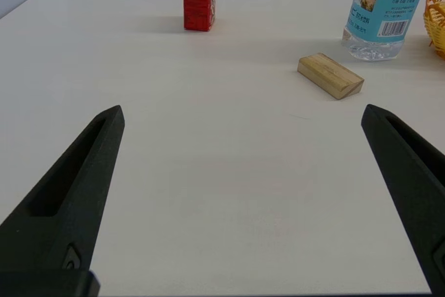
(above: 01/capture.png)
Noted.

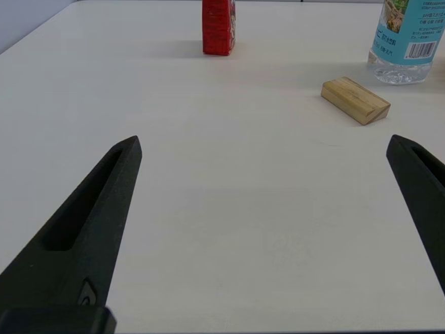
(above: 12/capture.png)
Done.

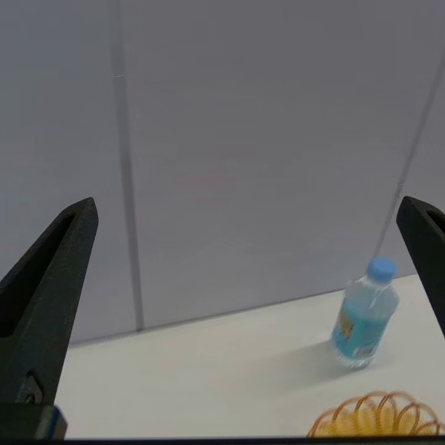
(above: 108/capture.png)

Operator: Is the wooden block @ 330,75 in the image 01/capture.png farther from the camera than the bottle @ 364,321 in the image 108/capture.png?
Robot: no
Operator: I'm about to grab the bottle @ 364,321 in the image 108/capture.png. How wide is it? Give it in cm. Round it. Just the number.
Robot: 6
